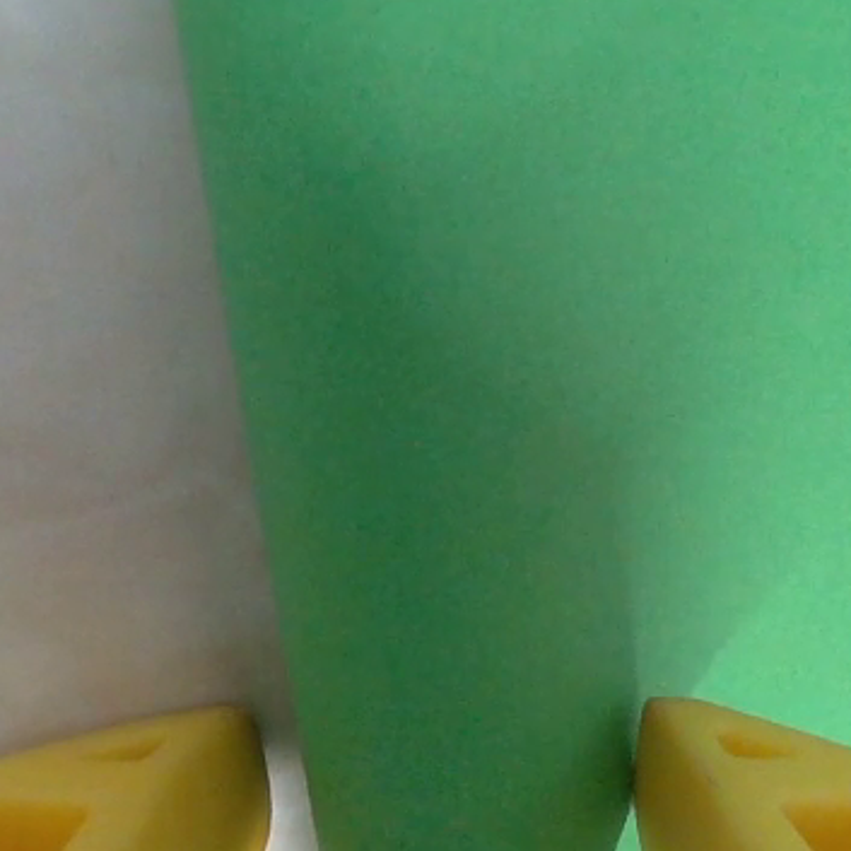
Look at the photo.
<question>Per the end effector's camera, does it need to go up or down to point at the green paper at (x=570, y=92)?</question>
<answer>up</answer>
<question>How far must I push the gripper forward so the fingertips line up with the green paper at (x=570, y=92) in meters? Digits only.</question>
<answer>0.020</answer>
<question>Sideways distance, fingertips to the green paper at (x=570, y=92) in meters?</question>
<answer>0.012 right</answer>
